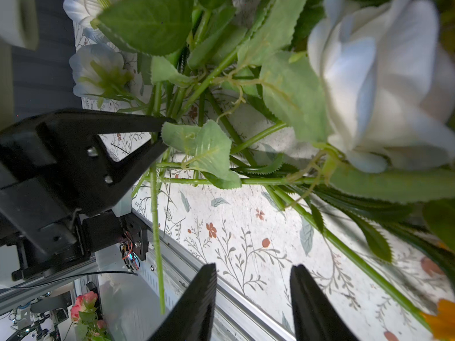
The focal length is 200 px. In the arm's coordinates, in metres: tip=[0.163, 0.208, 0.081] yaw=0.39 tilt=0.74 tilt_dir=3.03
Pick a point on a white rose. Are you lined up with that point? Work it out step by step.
White rose: at (380, 61)
Where the gripper would land if lowered straight down: (312, 225)
Gap right in the picture ≈ 0.044 m
Gap up in the picture ≈ 0.086 m
Picture right, in the arm's axes = (cos(yaw), sin(yaw)) = (cos(0.39), sin(0.39)) = (0.925, 0.380)
Picture up, in the arm's axes = (-sin(yaw), cos(yaw)) = (-0.380, 0.925)
Move = gap right × picture right + gap up × picture up = 0.044 × (0.925, 0.380) + 0.086 × (-0.380, 0.925) = (0.008, 0.096) m
New position = tip + move = (0.163, 0.208) + (0.008, 0.096) = (0.171, 0.304) m
Length of the move = √(0.008² + 0.096²) = 0.096 m
Lined up (within 0.02 m)? 0.096 ≥ 0.02, so no
